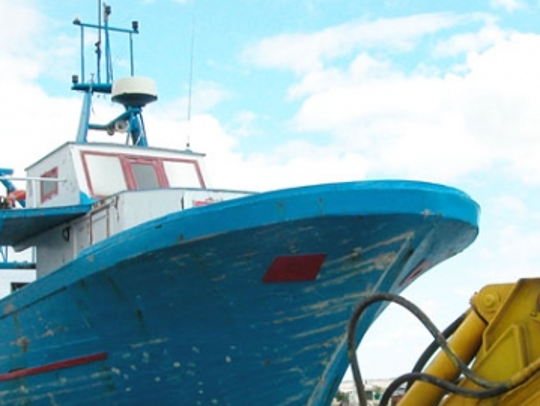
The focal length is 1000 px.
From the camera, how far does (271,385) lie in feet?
33.4

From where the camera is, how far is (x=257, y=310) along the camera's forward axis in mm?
9667

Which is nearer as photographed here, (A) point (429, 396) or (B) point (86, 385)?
(A) point (429, 396)

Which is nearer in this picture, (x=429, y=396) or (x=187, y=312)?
(x=429, y=396)

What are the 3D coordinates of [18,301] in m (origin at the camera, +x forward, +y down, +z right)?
(11.07, 1.08, -2.74)

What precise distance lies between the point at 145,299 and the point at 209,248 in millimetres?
950

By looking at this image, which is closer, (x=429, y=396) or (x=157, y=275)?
(x=429, y=396)

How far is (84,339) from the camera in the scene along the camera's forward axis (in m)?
10.3

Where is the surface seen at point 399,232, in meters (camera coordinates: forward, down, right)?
(9.56, 0.28, 1.24)

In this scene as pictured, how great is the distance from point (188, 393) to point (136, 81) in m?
6.78

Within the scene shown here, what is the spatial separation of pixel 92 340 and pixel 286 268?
2.27 metres

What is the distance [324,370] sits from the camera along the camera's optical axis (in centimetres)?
1030

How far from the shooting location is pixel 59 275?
33.9ft

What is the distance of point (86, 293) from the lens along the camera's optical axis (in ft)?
33.0

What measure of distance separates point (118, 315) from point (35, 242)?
398 centimetres

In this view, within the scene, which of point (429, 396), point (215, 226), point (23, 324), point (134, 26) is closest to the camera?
point (429, 396)

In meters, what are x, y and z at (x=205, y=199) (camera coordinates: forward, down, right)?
(12.42, -0.04, -0.79)

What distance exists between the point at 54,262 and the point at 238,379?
394 centimetres

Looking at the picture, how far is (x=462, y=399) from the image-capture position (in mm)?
3844

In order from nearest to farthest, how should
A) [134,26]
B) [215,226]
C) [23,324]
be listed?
[215,226], [23,324], [134,26]

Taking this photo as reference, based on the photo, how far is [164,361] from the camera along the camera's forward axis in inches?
394

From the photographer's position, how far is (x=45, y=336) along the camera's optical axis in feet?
35.3

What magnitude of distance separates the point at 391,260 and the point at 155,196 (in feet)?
11.5
